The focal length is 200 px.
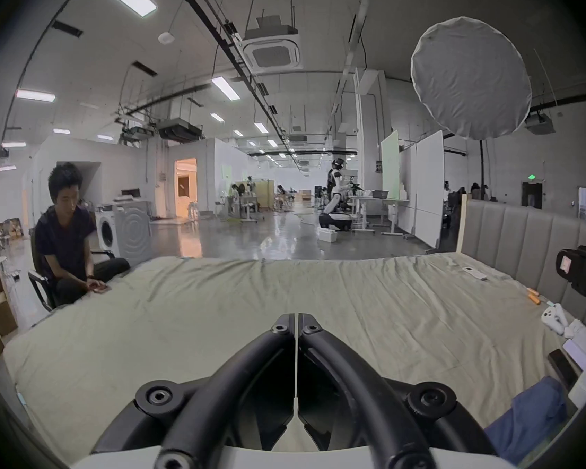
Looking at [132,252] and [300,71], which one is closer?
[132,252]

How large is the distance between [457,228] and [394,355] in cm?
571.2

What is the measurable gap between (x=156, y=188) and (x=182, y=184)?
3.438 ft

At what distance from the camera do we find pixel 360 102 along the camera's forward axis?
5.151m

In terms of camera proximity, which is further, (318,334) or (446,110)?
(446,110)

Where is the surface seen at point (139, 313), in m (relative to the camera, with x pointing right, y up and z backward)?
(-0.510, -0.267, -0.495)

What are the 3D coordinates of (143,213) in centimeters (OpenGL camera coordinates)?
(-196.1, 26.6, -210.0)

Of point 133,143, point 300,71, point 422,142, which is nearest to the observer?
point 422,142

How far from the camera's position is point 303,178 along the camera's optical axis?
23.432ft

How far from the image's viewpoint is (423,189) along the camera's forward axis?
2.777 meters

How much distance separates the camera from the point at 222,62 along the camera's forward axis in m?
3.517

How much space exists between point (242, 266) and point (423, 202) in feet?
10.323

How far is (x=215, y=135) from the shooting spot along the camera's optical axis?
6.991m

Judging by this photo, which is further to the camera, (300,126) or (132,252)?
(300,126)

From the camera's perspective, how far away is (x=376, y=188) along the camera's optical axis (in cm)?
542.2

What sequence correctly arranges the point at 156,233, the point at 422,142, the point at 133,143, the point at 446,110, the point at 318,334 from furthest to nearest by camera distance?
1. the point at 133,143
2. the point at 156,233
3. the point at 422,142
4. the point at 446,110
5. the point at 318,334

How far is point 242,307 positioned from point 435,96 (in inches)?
61.60

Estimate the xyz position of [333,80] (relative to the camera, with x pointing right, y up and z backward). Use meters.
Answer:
(1.336, 5.068, -5.113)

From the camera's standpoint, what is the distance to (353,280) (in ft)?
2.602

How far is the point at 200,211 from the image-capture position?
672.6 cm

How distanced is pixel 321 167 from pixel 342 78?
3.277 meters

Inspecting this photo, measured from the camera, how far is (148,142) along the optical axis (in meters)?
5.662

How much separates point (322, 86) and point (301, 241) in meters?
5.612
